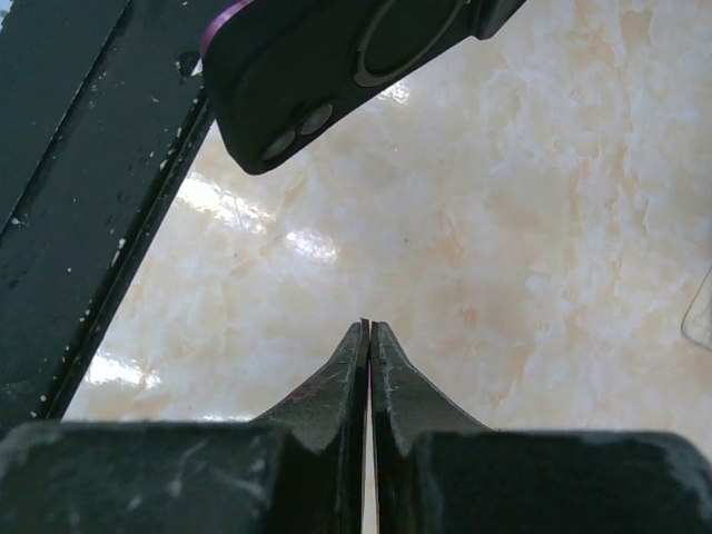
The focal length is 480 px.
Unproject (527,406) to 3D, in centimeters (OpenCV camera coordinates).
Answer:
(12.2, 9.9, 33.3)

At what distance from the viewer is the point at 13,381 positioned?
28.9 centimetres

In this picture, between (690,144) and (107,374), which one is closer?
(107,374)

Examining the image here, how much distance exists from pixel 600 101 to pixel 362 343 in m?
0.326

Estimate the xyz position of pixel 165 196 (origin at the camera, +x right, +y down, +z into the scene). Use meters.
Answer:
(-0.119, -0.044, 0.308)

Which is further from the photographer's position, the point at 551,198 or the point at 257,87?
the point at 551,198

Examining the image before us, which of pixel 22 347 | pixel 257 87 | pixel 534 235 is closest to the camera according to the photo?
pixel 257 87

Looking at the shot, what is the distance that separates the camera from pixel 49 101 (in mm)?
295

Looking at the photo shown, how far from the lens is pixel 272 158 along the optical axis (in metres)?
0.178

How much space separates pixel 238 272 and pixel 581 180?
0.253 meters

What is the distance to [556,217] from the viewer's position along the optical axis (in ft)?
1.124

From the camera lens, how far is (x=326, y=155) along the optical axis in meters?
0.323

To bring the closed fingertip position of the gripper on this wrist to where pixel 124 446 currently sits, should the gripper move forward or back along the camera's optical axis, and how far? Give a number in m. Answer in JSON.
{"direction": "back", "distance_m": 0.114}

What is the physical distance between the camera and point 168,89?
309mm

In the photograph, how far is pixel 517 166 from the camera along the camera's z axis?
0.341 m

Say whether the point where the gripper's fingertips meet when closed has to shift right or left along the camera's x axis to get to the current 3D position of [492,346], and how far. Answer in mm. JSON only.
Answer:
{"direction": "right", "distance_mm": 91}

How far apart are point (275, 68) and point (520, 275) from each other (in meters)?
0.252

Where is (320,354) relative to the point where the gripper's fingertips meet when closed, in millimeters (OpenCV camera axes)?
(-27, 36, 167)

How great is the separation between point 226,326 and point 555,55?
30.4 cm

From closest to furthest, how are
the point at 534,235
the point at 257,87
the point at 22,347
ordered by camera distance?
the point at 257,87
the point at 22,347
the point at 534,235

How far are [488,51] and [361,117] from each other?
0.108 metres

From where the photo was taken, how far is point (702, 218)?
359mm

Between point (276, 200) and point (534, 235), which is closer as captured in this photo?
point (276, 200)

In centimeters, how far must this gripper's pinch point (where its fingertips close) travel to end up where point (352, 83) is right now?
9.1

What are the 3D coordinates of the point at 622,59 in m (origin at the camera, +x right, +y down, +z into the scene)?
(0.205, -0.159, 0.356)

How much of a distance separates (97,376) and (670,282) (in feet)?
1.327

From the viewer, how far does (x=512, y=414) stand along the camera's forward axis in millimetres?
331
